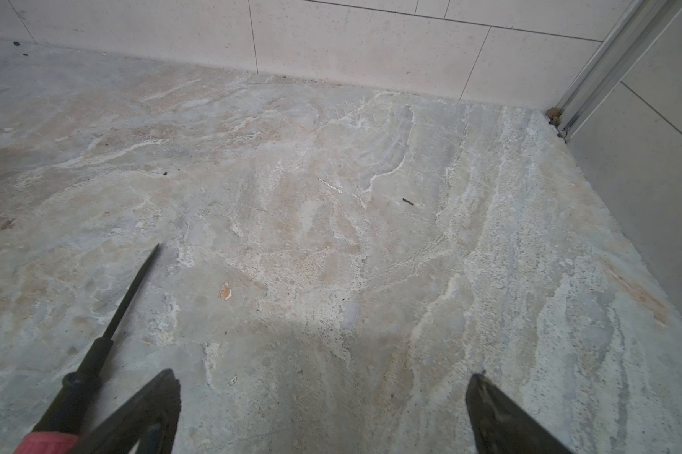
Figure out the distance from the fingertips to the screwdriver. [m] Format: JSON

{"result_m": 0.135}

